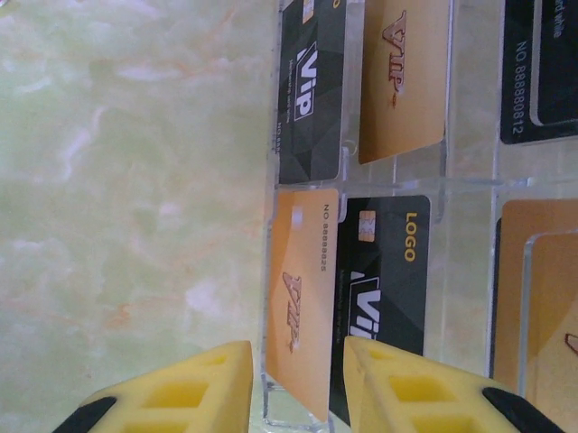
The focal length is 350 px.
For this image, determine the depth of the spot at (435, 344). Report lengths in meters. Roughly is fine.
0.18 m
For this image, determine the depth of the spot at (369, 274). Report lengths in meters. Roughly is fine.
0.12 m
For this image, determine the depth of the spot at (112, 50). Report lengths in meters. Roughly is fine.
0.18 m
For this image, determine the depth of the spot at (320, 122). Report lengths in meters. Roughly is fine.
0.14 m
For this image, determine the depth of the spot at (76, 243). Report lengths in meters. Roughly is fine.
0.17 m
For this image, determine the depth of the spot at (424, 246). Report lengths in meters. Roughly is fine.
0.11 m
